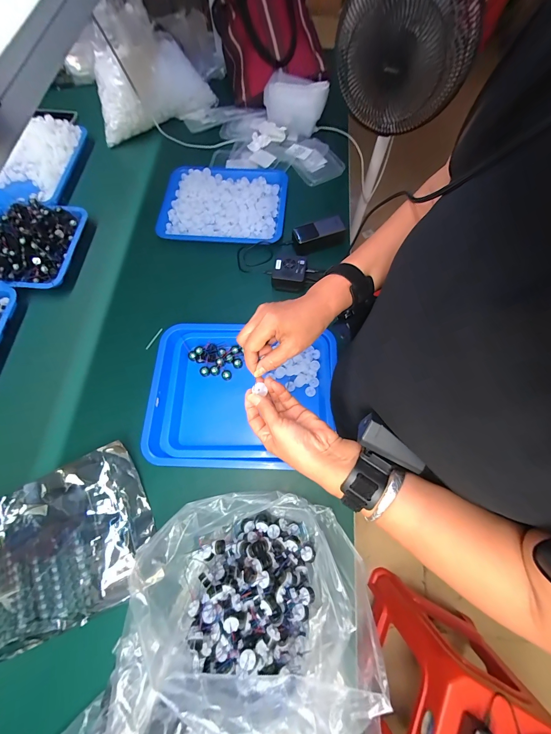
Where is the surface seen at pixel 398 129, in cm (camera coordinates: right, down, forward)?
(31.5, -60.9, 72.3)

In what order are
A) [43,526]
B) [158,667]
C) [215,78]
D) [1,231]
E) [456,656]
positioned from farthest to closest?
[215,78] > [456,656] > [1,231] > [43,526] > [158,667]

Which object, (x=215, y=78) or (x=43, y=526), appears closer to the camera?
(x=43, y=526)

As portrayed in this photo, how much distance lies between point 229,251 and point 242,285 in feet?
0.354

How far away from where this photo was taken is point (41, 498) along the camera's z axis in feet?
1.680

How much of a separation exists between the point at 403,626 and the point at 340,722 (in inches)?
30.57

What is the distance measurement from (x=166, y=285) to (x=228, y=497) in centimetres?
52.1

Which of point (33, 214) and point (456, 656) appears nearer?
point (33, 214)

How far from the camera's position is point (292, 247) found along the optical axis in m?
0.729

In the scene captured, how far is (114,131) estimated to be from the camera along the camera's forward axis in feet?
2.620

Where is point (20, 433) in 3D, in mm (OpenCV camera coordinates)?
(-626, 164, 693)

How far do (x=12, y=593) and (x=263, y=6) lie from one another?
1.444 metres

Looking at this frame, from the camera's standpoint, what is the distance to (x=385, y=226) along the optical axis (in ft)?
1.221

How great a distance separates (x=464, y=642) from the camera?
1032 mm

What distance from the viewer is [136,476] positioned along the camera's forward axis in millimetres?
545

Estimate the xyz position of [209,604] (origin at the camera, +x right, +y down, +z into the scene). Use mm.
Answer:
(-98, 357, 423)

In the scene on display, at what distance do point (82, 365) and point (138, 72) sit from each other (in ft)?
2.654

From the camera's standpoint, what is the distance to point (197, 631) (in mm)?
401

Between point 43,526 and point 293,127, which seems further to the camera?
point 293,127

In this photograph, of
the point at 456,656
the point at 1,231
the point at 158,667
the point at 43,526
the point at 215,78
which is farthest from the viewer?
the point at 215,78

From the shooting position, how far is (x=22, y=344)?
673 mm

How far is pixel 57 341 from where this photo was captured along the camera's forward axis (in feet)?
2.369

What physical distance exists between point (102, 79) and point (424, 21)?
2.489 ft
